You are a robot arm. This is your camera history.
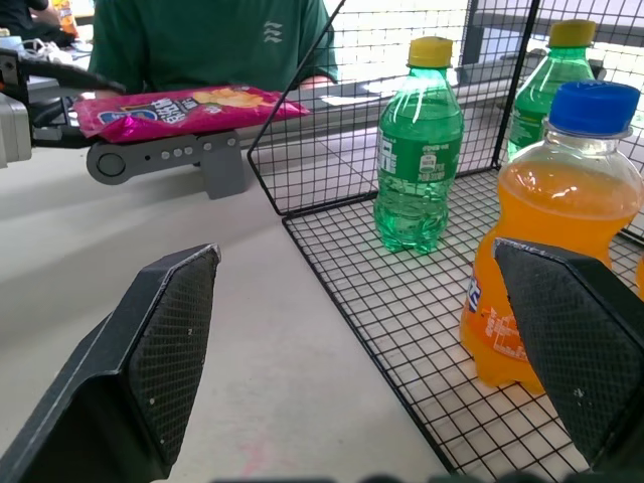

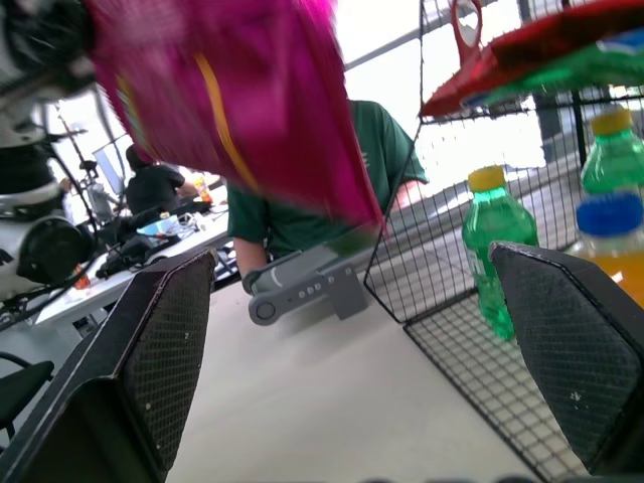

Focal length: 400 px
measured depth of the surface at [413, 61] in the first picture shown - 29 cm
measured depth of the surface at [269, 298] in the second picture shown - 49 cm
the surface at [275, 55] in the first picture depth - 88 cm
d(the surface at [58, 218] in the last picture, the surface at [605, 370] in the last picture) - 38 cm
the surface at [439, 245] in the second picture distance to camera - 57 cm
